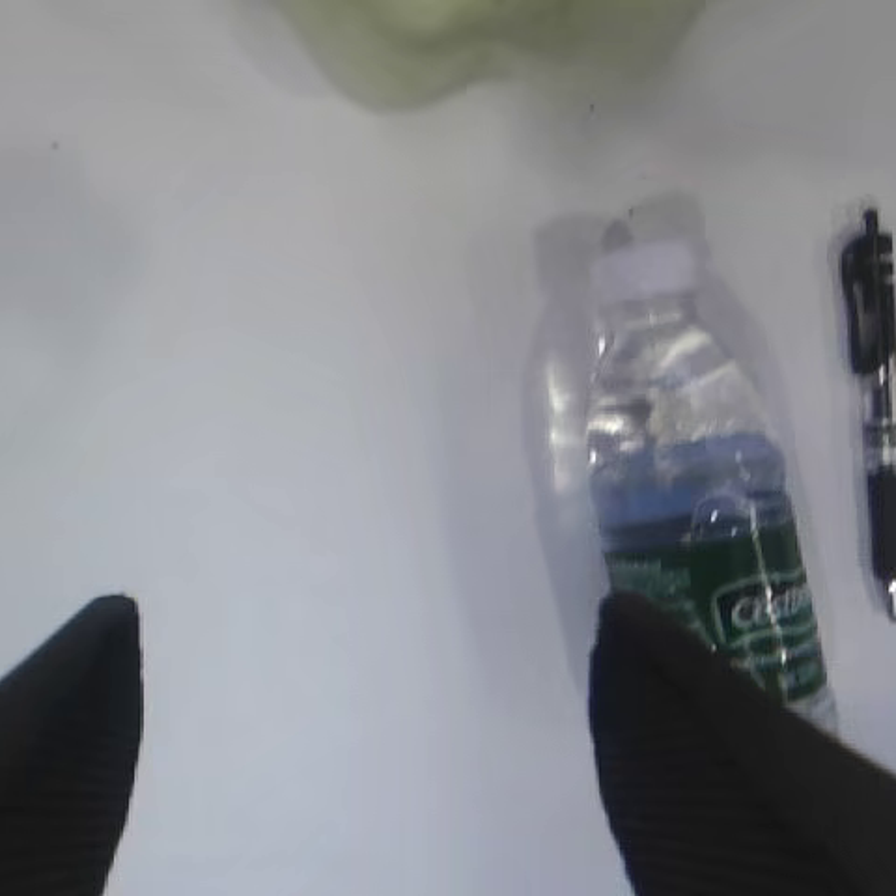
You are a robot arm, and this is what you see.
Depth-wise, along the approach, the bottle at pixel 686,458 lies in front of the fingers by 15.8cm.
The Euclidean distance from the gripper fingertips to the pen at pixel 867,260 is 27.8cm.
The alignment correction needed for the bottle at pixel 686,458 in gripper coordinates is 10.0cm right and 4.0cm down.
